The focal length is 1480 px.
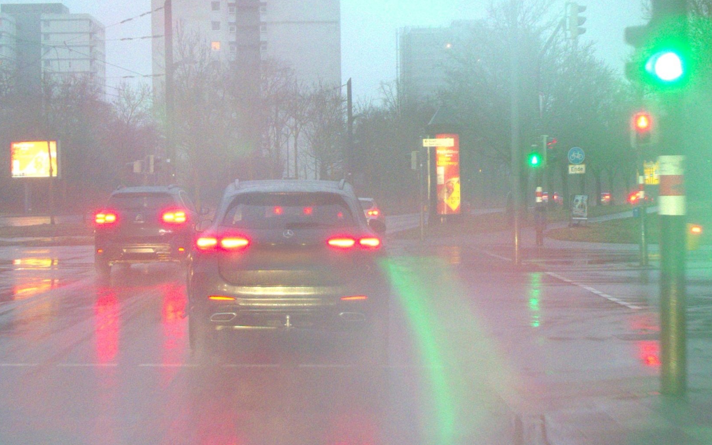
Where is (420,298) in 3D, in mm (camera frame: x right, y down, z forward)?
(554, 644, 12728)

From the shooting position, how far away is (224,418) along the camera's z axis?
41.4 ft

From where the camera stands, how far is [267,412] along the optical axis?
41.5ft

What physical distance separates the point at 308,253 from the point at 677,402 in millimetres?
3529

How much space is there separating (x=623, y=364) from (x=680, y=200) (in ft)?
4.12

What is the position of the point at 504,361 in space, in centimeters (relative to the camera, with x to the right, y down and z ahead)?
(132, 123, 1323)

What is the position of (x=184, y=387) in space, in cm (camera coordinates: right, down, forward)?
(-145, 139, 1251)

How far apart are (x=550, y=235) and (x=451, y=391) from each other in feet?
7.27

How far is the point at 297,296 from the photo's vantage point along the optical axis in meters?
12.7

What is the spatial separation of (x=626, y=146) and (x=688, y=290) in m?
1.13

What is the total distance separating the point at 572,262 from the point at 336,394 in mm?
2758

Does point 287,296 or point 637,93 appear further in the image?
point 287,296

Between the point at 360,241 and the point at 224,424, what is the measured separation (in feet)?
6.32

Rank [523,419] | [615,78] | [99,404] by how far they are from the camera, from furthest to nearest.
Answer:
1. [99,404]
2. [615,78]
3. [523,419]

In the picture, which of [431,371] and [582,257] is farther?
[431,371]

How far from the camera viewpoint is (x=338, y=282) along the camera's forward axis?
12.8 metres

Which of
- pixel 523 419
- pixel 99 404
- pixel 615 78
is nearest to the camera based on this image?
pixel 523 419

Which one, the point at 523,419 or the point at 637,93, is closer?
the point at 523,419

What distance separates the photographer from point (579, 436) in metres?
10.9

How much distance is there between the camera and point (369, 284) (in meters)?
12.7

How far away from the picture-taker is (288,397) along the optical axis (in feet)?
41.5

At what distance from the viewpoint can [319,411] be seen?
12601 mm

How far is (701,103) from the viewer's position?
10.8 m
